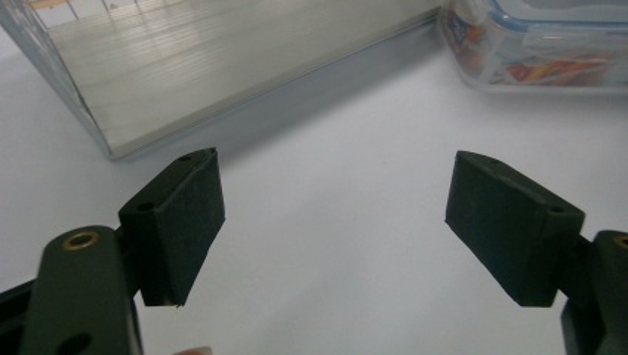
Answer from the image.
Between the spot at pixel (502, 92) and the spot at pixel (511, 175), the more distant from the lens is the spot at pixel (502, 92).
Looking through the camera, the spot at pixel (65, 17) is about 28 centimetres away.
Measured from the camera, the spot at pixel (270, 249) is 20 centimetres away.
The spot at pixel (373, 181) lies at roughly 23 centimetres from the camera.
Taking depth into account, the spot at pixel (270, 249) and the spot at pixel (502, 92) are 26 centimetres apart.
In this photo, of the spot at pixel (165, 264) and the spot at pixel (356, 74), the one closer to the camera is the spot at pixel (165, 264).
